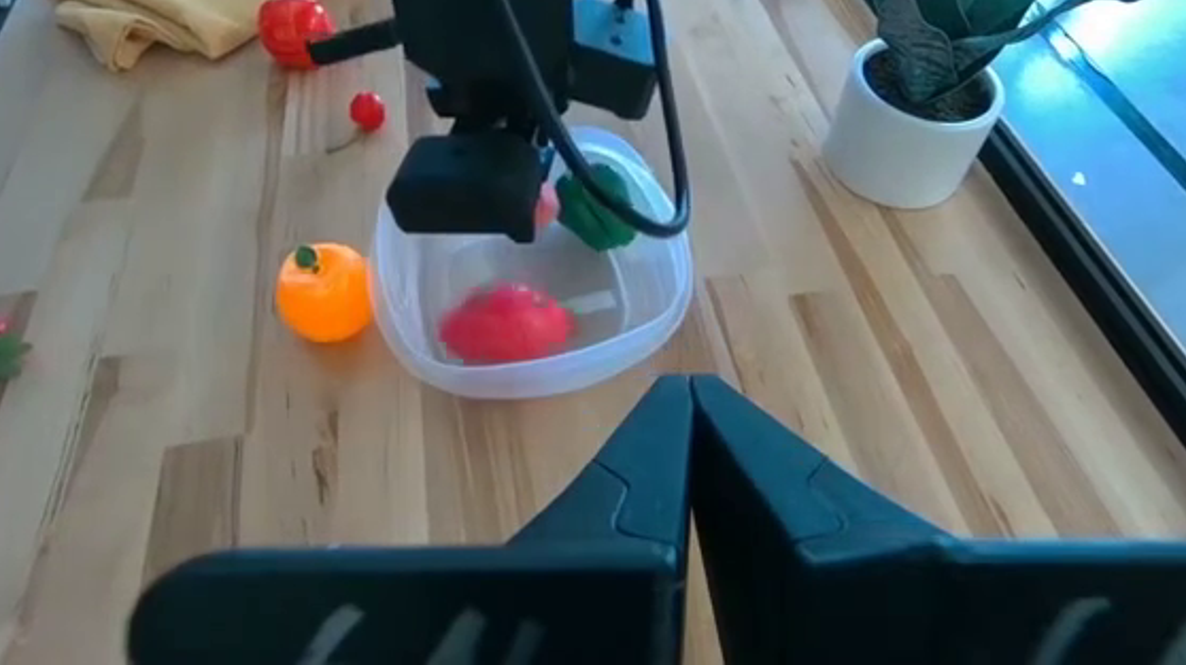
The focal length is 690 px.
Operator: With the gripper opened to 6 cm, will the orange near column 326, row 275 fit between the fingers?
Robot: yep
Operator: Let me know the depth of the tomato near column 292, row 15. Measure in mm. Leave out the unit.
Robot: 509
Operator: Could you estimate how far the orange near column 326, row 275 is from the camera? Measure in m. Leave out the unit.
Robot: 0.373
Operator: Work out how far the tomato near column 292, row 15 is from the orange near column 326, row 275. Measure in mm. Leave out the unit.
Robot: 253
